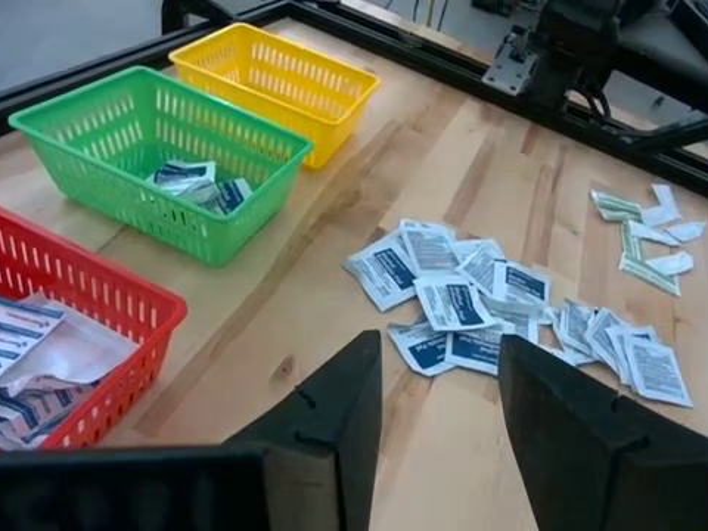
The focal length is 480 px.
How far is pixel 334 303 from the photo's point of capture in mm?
329

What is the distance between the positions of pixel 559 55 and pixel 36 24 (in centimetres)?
248.2

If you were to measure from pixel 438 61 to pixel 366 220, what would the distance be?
345 millimetres

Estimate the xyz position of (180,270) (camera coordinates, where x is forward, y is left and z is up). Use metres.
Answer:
(0.324, 0.112, -0.003)

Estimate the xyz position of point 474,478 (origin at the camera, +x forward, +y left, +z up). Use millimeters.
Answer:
(259, -67, -119)

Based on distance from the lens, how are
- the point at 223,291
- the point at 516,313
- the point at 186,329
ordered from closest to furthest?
the point at 186,329 → the point at 223,291 → the point at 516,313

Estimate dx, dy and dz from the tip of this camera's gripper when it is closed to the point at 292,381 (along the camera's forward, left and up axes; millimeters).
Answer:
(174, 56, -47)

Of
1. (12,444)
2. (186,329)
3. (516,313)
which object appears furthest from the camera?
(516,313)

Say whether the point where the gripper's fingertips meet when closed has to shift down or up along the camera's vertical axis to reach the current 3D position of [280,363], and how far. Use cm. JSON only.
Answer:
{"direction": "down", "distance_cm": 3.8}

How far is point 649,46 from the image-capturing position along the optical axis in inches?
31.03

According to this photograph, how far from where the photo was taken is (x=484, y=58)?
680 millimetres

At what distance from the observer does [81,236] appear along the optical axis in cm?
32.8

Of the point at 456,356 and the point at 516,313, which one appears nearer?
the point at 456,356

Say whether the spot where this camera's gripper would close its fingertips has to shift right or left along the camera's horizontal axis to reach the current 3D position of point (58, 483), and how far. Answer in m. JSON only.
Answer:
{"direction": "left", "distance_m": 0.043}

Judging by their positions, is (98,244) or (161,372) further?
(98,244)

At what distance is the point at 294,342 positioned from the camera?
301 millimetres

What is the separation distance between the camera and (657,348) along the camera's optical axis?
35.0 cm

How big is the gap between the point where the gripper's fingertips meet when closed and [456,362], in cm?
21.3

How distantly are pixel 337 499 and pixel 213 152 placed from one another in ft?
1.196

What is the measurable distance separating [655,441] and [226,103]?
0.364 m

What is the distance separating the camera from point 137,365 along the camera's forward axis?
226 mm

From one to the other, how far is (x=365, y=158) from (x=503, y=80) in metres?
0.281

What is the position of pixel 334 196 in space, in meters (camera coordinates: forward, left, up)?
(0.411, 0.016, 0.058)

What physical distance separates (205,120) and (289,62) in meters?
0.143

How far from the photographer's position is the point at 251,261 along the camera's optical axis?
34.1 cm

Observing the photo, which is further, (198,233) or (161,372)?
(198,233)

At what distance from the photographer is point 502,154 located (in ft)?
1.730
